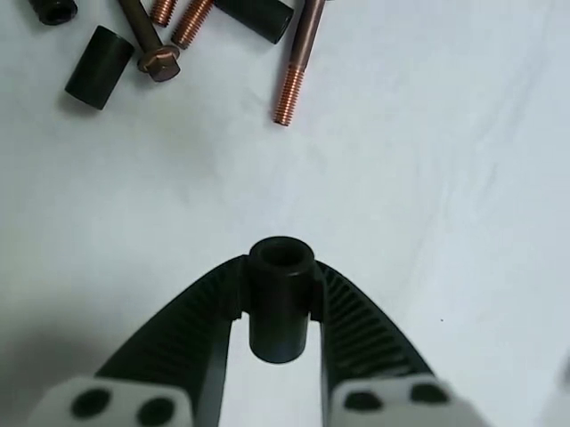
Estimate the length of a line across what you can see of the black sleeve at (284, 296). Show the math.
Physical size ≈ 4.3 cm
Opposite edges: (284, 237), (284, 363)
Size in the image = 363 − 237 = 126 px
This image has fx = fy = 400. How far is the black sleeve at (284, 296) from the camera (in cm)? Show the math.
Depth = focal length × physical size ÷ size in the image = 400 × 4.3 ÷ 126 = 13.7 cm
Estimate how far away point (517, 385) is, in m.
0.235
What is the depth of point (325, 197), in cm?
21.2
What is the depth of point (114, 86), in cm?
19.2
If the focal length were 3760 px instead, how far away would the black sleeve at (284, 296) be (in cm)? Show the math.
Depth = focal length × physical size ÷ size in the image = 3760 × 4.3 ÷ 126 = 128.3 cm
